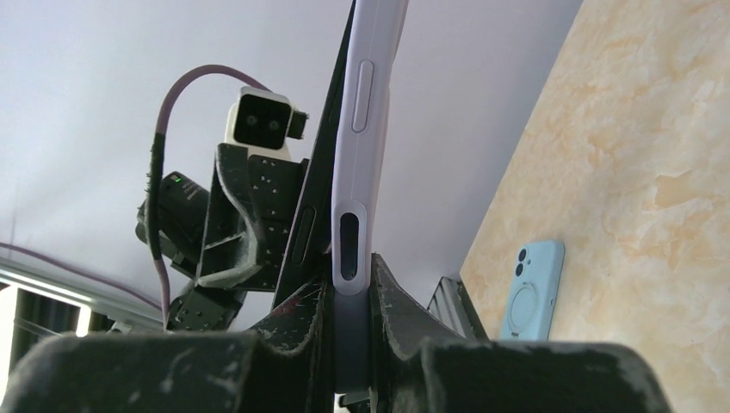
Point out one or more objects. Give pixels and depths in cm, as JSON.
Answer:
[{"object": "lilac case", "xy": [367, 128], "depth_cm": 10.0}]

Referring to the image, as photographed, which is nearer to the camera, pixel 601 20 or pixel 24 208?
pixel 601 20

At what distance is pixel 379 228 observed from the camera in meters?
0.701

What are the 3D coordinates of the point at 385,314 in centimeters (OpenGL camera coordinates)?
(0.5, -2.4, -8.6)

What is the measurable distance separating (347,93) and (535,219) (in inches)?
16.67

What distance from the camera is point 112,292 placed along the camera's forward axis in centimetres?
75.6

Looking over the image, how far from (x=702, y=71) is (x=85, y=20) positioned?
2.723ft

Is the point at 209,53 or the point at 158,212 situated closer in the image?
the point at 158,212

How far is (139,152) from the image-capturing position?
2.224 ft

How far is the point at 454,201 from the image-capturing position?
681 mm

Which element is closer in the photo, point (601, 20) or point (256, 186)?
point (256, 186)

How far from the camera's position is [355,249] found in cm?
10.5

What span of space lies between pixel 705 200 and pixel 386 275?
0.262 metres

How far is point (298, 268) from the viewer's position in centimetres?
13.9

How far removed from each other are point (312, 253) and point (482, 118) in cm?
57.3

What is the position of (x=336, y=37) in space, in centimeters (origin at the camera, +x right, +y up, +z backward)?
(-4.8, 28.3, -61.1)

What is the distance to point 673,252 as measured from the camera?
0.260 meters

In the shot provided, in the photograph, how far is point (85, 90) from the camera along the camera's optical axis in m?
0.651
